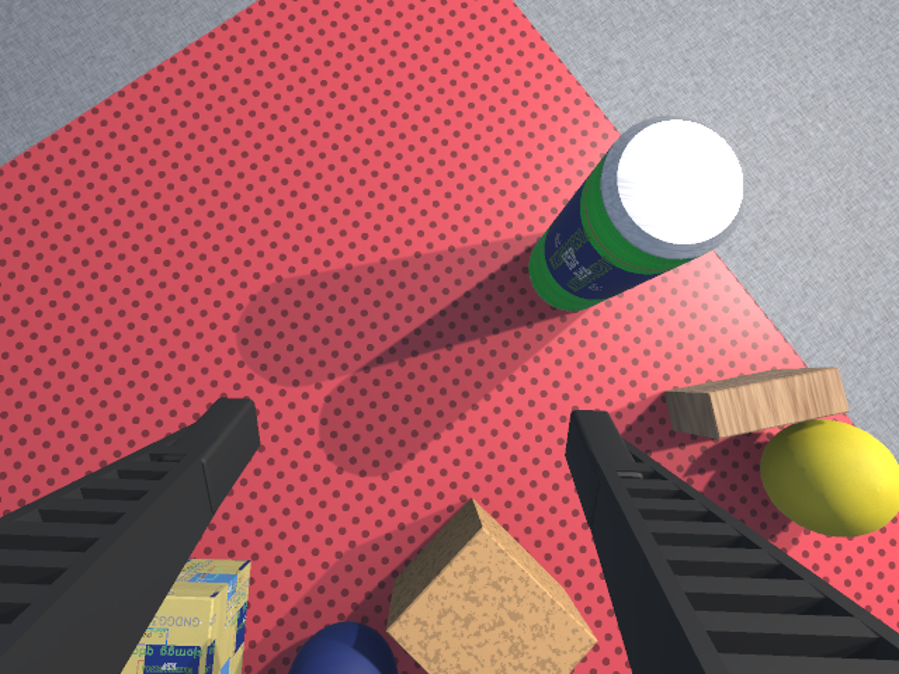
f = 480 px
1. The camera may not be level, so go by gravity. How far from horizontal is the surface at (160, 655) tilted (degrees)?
Approx. 0 degrees.
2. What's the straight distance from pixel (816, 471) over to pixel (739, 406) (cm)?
Approx. 4.9 cm.
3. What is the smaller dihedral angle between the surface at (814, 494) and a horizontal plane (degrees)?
Approx. 51 degrees.
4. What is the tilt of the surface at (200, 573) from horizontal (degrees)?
Approx. 90 degrees.
